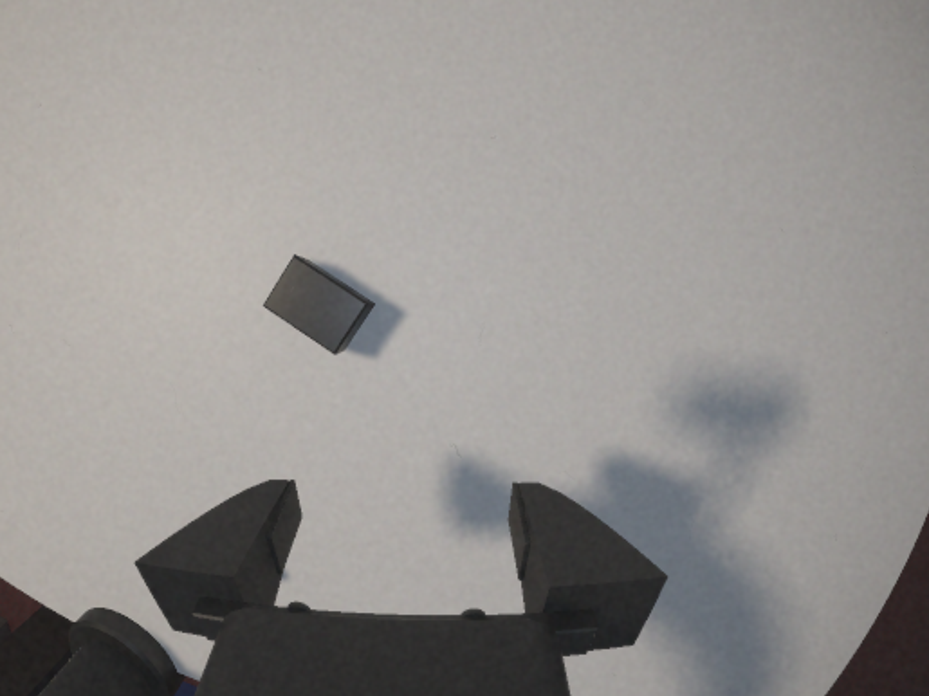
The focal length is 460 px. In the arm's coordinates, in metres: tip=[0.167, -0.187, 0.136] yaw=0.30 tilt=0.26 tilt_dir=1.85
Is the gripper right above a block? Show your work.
Block: at (318, 305)
Going straight down, the gripper lands at: (414, 428)
Offset right in the picture ≈ -0.037 m
Offset up in the picture ≈ 0.056 m
Picture right, in the arm's axes = (cos(yaw), sin(yaw)) = (cos(0.30), sin(0.30)) = (0.955, 0.296)
Picture up, in the arm's axes = (-sin(yaw), cos(yaw)) = (-0.296, 0.955)
Move = offset right × picture right + offset up × picture up = -0.037 × (0.955, 0.296) + 0.056 × (-0.296, 0.955) = (-0.052, 0.043) m
Goal = tip + move = (0.167, -0.187) + (-0.052, 0.043) = (0.115, -0.144) m
Distance to move = √((-0.052)² + 0.043²) = 0.067 m
Lined up (within 0.02 m)? 0.067 ≥ 0.02, so no
